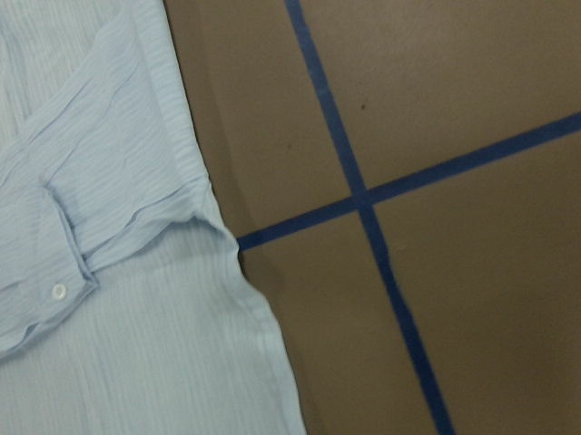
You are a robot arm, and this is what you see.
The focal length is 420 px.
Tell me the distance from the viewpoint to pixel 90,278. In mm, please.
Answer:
320 mm
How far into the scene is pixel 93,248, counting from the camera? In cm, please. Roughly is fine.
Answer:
32 cm
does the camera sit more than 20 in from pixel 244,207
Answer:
no
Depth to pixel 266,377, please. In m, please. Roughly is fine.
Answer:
0.27 m
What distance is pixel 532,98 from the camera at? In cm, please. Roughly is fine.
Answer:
24 cm
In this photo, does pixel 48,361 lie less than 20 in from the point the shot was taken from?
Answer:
yes
